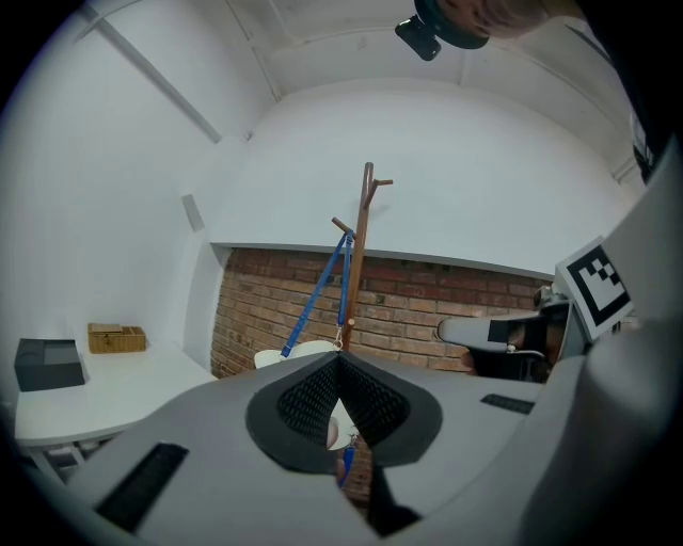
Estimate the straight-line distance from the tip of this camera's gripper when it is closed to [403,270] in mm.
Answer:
620

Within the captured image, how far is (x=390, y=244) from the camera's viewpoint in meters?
0.555

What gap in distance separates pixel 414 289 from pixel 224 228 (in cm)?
102.6

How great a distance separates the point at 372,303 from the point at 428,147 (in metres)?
0.792

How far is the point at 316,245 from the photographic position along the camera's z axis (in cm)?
62.4

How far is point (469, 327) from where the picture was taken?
0.395 ft

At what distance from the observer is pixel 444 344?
1.846 feet

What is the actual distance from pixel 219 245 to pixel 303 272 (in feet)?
1.899

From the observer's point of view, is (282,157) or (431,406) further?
(282,157)

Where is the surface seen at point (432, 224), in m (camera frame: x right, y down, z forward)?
(0.341, -0.186, 0.530)

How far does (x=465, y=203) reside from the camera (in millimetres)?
512

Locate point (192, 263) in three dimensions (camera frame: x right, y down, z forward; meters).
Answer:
(-0.835, -0.062, 0.722)

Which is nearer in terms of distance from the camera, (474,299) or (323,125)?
(474,299)

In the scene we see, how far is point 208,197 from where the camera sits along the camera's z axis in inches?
29.92

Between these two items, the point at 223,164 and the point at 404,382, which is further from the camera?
the point at 223,164

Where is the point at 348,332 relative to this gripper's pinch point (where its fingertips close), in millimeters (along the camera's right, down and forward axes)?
(13, 92, 283)

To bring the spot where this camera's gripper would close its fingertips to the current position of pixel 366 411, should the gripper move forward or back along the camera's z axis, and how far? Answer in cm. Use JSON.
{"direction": "back", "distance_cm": 3.5}

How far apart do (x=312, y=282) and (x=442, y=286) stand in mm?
582

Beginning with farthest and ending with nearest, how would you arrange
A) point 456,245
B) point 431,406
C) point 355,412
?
point 456,245 → point 355,412 → point 431,406

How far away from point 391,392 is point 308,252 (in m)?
0.764

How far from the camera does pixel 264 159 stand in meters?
0.824

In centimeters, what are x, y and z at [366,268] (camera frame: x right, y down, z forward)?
(11.7, -2.9, 70.5)

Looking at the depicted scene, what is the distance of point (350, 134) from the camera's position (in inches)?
28.01

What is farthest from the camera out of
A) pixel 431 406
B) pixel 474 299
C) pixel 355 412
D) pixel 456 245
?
pixel 474 299

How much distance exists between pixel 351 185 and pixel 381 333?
2.113 feet

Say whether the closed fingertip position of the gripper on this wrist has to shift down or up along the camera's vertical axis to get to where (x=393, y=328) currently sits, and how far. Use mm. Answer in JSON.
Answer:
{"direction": "down", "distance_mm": 171}

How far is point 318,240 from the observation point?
62.4cm
